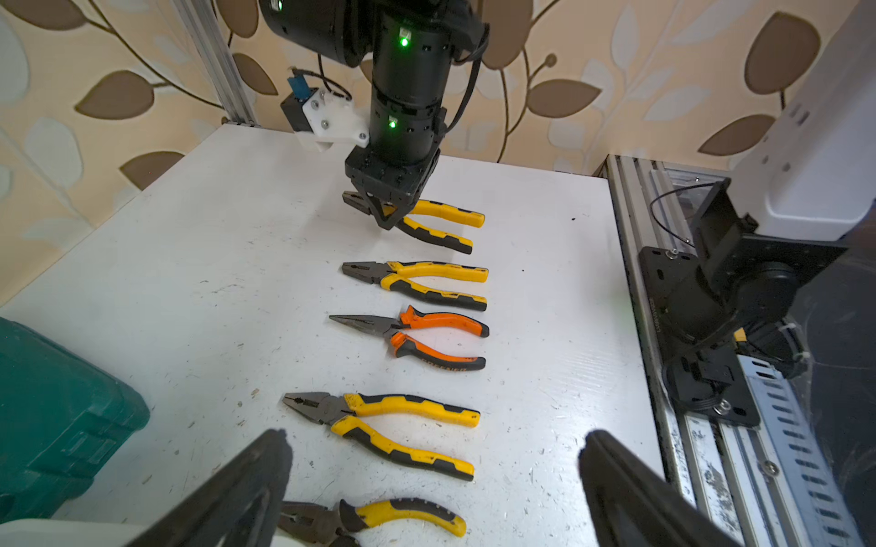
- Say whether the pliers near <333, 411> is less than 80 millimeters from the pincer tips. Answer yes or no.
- no
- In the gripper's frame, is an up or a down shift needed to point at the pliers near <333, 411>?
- down
